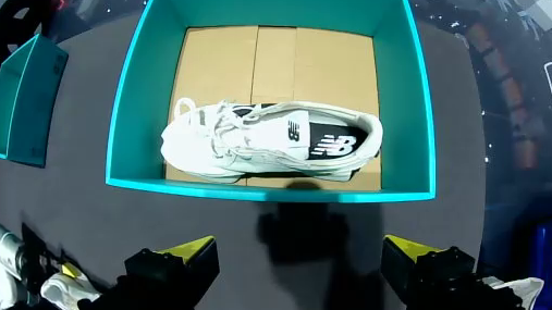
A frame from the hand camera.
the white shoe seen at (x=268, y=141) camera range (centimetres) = 24.7
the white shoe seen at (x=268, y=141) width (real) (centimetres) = 7.9
